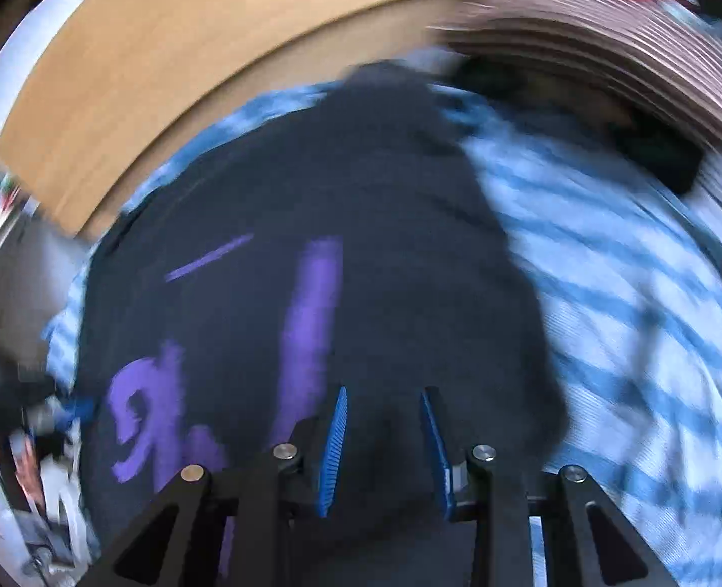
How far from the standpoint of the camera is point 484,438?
120 mm

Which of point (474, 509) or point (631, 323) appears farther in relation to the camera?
point (631, 323)

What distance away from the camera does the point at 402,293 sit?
166mm

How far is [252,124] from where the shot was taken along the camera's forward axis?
343 mm

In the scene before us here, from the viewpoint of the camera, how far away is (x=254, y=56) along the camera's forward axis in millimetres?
349

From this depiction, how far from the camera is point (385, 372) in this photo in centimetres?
15.0

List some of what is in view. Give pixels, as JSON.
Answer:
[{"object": "brown striped garment", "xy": [600, 46]}]

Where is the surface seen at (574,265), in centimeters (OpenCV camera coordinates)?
(12.2, -1.8, 14.4)

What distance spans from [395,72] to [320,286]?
9.79 inches

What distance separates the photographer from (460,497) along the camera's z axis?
63 mm

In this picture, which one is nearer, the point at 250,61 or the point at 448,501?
the point at 448,501

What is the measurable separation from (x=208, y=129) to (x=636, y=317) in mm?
534

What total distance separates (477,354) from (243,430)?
0.457 ft

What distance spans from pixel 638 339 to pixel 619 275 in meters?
0.04

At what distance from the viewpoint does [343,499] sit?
12.3 cm

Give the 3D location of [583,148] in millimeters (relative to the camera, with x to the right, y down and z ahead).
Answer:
(176, -121, 178)

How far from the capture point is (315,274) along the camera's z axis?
0.618 feet

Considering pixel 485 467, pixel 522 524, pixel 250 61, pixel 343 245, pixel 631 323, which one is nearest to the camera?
pixel 522 524
